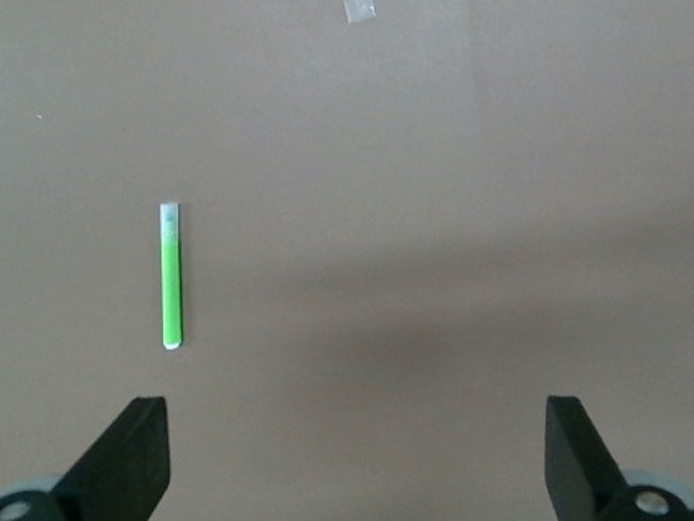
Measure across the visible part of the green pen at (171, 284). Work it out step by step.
Real span ~ 13.2 cm
Opposite edges: (169, 203), (173, 348)
Span in pixels = sqrt((173 - 169)**2 + (348 - 203)**2) = 145 px
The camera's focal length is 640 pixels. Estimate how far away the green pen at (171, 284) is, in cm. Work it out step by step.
Distance from the camera = focal length * real span / span in pixels = 640 * 13.2 / 145 = 58.3 cm
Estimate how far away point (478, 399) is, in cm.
56.7
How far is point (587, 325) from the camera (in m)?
0.557
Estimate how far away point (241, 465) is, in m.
0.585
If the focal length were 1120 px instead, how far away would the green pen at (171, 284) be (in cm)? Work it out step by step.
Distance from the camera = focal length * real span / span in pixels = 1120 * 13.2 / 145 = 102.0 cm
